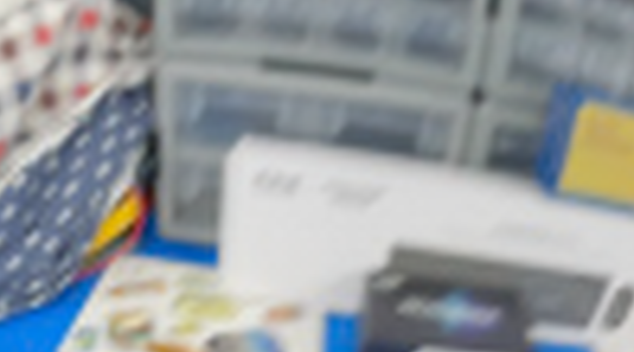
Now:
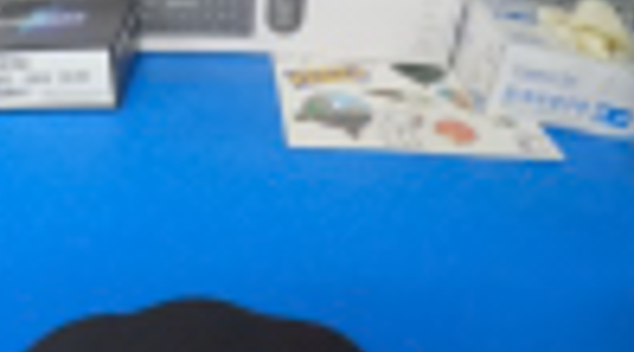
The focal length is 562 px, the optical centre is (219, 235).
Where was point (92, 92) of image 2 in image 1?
out of view
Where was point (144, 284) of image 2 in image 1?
out of view
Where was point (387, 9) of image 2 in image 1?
out of view
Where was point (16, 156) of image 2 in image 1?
out of view
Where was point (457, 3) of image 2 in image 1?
out of view
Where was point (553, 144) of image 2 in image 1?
out of view
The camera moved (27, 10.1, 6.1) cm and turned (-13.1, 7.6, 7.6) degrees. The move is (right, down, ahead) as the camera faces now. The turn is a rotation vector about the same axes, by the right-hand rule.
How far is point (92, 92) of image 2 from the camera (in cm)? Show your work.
Same point in image 1: out of view, so can't triangulate
Depth by eye ≈ 37.7 cm
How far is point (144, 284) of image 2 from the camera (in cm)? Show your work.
Same point in image 1: out of view, so can't triangulate
Depth by eye ≈ 27.3 cm
